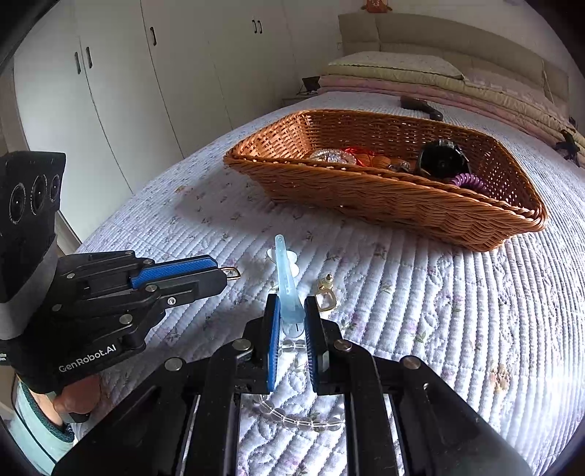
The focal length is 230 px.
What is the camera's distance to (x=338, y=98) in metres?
0.734

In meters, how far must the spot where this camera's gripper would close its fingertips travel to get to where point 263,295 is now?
0.032

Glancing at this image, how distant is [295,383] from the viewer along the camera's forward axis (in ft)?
0.356

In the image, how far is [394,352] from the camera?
110 millimetres

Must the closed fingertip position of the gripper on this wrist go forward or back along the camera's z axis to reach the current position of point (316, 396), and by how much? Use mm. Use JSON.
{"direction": "back", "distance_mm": 27}

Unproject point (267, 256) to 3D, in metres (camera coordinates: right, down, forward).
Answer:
(-0.019, 0.010, 0.181)

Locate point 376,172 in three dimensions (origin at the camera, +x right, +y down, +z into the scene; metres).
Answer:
(0.054, -0.046, 0.132)

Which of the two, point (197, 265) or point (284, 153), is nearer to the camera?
point (197, 265)

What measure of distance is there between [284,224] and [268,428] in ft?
0.544

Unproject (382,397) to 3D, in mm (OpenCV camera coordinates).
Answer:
(27, 45, 51)

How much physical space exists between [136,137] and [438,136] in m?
1.169

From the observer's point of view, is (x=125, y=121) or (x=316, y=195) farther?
(x=125, y=121)

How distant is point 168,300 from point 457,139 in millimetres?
330

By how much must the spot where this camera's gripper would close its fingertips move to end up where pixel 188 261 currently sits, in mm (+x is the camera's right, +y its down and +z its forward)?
(-68, -25, 7)

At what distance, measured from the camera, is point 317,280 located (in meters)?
0.157

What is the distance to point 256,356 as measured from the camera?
7.6 cm

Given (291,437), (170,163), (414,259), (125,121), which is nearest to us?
(291,437)

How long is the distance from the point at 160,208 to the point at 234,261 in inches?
7.28

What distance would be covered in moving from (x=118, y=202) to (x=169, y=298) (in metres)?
1.086

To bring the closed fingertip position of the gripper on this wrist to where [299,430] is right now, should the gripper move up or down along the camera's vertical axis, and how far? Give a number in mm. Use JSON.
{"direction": "down", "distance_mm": 61}

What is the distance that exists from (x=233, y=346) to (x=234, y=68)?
1.611 m

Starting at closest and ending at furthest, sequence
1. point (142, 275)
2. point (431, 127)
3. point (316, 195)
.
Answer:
point (142, 275) → point (316, 195) → point (431, 127)

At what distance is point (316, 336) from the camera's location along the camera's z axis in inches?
3.39

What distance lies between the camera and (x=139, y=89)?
0.702 m

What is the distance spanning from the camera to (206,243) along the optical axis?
20.5 centimetres

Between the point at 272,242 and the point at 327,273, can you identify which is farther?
the point at 272,242

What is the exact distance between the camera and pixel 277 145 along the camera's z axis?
25.2cm
